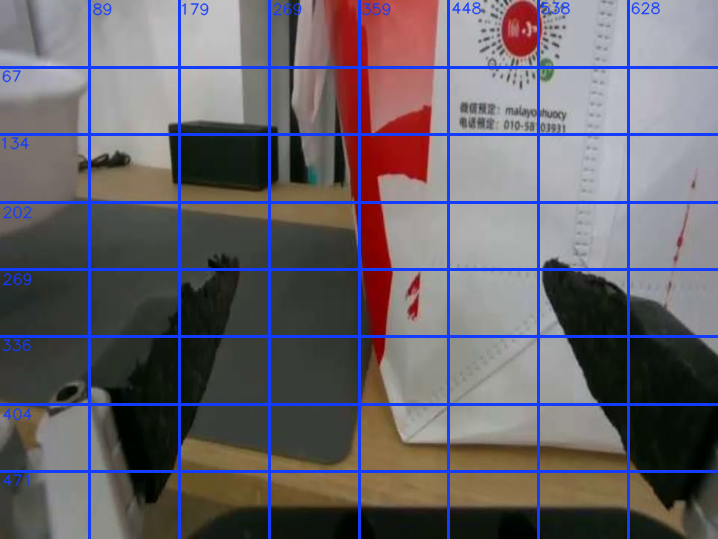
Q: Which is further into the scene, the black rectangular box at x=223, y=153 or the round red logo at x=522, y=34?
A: the black rectangular box
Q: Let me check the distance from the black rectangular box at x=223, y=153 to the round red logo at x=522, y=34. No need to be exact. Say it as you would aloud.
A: seventy centimetres
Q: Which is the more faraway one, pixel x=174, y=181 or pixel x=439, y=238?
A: pixel x=174, y=181
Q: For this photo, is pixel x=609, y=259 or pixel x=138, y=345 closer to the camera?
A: pixel x=138, y=345
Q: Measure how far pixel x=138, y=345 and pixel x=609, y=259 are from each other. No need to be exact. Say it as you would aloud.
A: twenty-three centimetres
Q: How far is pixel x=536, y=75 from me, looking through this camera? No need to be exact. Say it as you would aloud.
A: nineteen centimetres
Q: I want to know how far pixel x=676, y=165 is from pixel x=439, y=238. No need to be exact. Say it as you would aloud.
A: thirteen centimetres
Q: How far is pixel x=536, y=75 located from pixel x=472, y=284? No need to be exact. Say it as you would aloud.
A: nine centimetres
